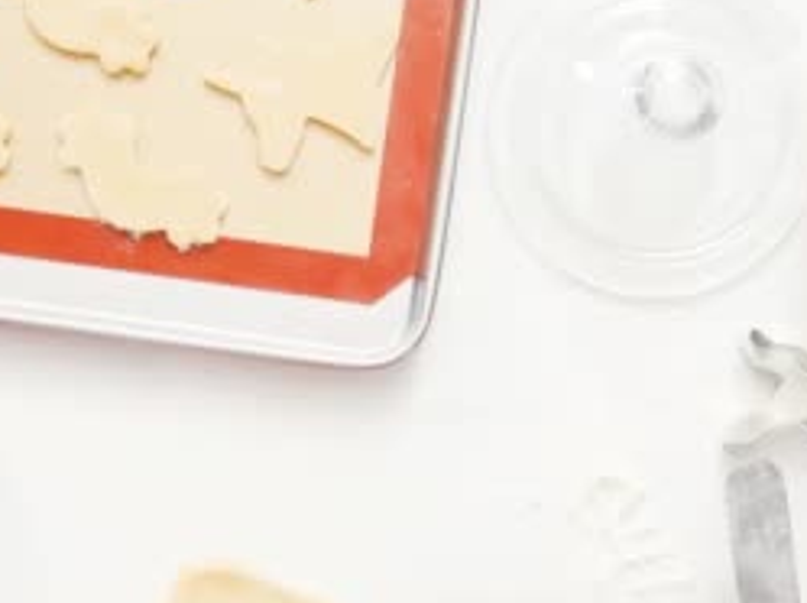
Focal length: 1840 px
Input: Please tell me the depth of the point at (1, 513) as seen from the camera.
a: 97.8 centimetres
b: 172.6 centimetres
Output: a
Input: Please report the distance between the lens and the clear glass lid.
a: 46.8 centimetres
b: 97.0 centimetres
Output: b
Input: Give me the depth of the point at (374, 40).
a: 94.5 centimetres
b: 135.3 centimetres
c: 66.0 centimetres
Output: a
